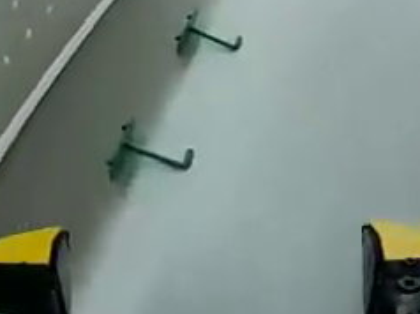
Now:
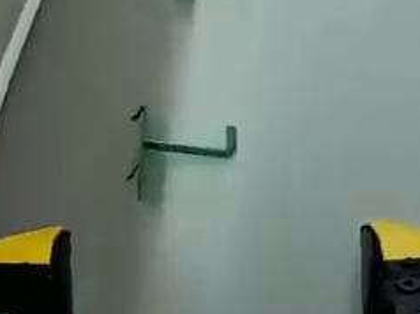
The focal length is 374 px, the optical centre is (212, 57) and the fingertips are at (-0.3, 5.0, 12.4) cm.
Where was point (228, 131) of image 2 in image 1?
[187, 152]
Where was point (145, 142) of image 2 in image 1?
[125, 144]
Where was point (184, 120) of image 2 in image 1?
[160, 139]
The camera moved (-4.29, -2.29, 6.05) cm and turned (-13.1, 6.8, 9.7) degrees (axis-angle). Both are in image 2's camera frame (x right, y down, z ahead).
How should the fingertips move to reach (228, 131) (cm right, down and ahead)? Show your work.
Match in image 1: (187, 152)
Lens distortion: small
With the camera's turn undone = (187, 152) rotated by (13.1, -6.8, -9.7) degrees = (152, 72)
Parallax in x = 152 - 228 = -76 px
Pixels from centre = 152 - 212 = -60 px
Depth = (focal length × move right - pixels from centre × move ahead) / parallax = (374 × (-4.29) - (-60) × 6.05) / (-76) = (-1604.46 - (-363)) / (-76) = -1241.46 / (-76) = 16.3 cm
Right of the camera = (x - centre x) × depth / focal length = (228 - 212) × 16.3 / 374 = 0.7 cm
Down from the camera = (y - centre y) × depth / focal length = (131 - 57) × 16.3 / 374 = 3.2 cm
Offset = (right, down, depth) - fingertips = (0.7, 3.2, 16.3) - (-0.3, 5.0, 12.4) = (1.0, -1.8, 3.9) cm
Between the fingers? no
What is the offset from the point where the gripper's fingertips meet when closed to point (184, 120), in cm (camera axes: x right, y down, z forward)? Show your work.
Match in image 1: (160, 139)
Lens distortion: small
With the camera's turn undone = (160, 139) rotated by (13.1, -6.8, -9.7) degrees = (123, 65)
Parallax in x = 123 - 184 = -61 px
Pixels from centre = 123 - 212 = -89 px
Depth = (focal length × move right - pixels from centre × move ahead) / parallax = (374 × (-4.29) - (-89) × 6.05) / (-61) = (-1604.46 - (-538.45)) / (-61) = -1066.01 / (-61) = 17.5 cm
Right of the camera = (x - centre x) × depth / focal length = (184 - 212) × 17.5 / 374 = -1.3 cm
Down from the camera = (y - centre y) × depth / focal length = (120 - 57) × 17.5 / 374 = 2.9 cm
Offset = (right, down, depth) - fingertips = (-1.3, 2.9, 17.5) - (-0.3, 5.0, 12.4) = (-1.0, -2.1, 5.1) cm
Between the fingers? no
